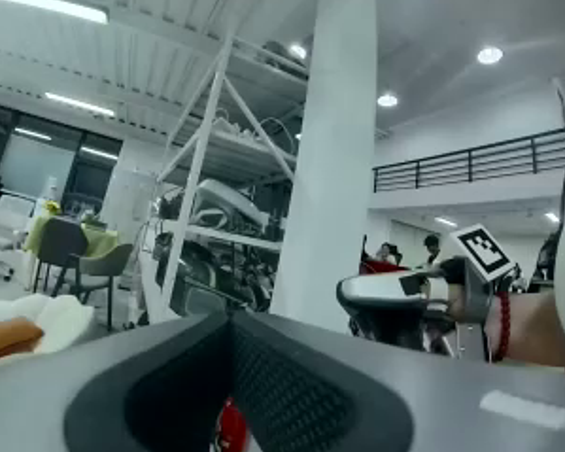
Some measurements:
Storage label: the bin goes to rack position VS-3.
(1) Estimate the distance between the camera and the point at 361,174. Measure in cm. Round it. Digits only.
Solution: 119
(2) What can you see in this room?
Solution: I can see chairs around a table, a tall metal rack loaded with items, a thick pillar, a balcony railing, ceiling lights and a few people.
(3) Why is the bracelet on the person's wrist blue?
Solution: It isn't blue; it's red.
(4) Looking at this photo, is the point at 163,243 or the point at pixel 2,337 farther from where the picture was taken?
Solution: point at 163,243
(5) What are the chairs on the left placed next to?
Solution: They are next to a table with a yellow-green cloth.
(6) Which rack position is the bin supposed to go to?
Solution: The bin should go to rack position VS-3.
